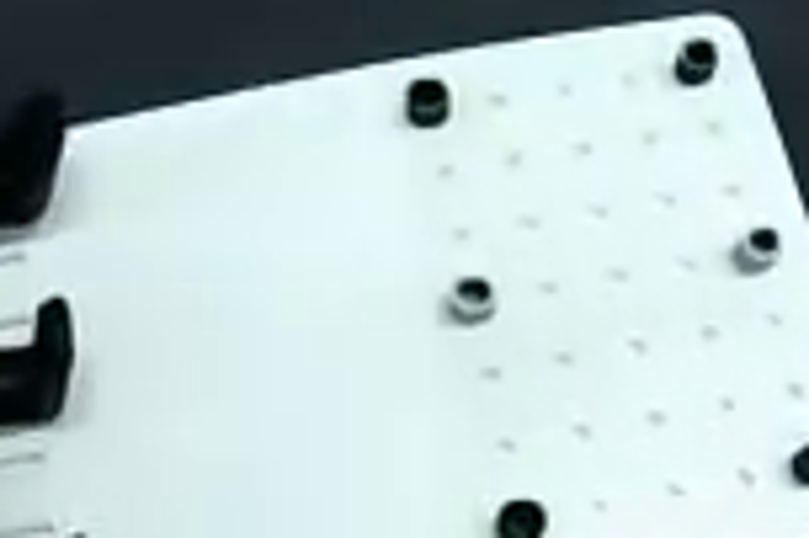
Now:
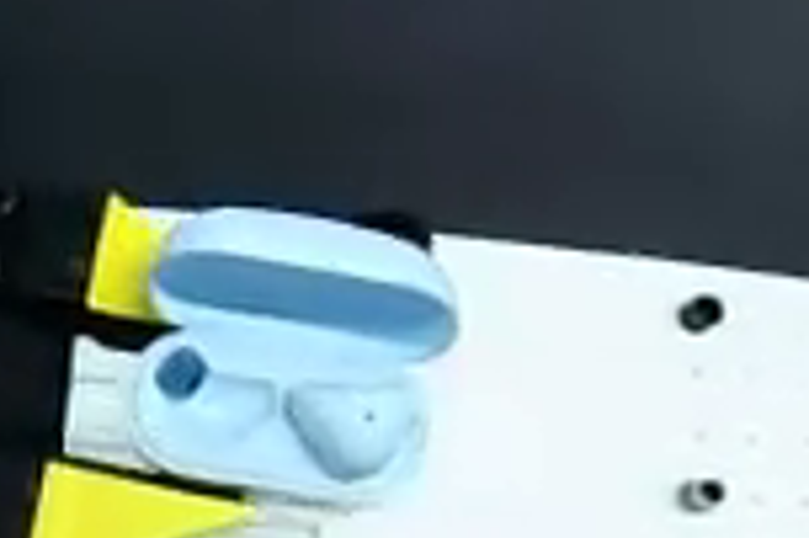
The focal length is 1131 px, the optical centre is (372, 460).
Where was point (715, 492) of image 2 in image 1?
[487, 291]
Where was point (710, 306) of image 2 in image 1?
[432, 91]
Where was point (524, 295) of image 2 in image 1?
[210, 144]
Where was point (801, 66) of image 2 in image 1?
out of view
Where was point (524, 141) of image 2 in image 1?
out of view
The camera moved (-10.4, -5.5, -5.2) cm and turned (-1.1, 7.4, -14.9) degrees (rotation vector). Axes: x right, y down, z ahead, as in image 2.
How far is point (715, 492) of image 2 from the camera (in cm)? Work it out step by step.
In image 1: (487, 291)
Lens distortion: too large to triangulate
Depth ~ 34.4 cm
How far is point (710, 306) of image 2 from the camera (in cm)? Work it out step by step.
In image 1: (432, 91)
Lens distortion: too large to triangulate
Depth ~ 35.1 cm
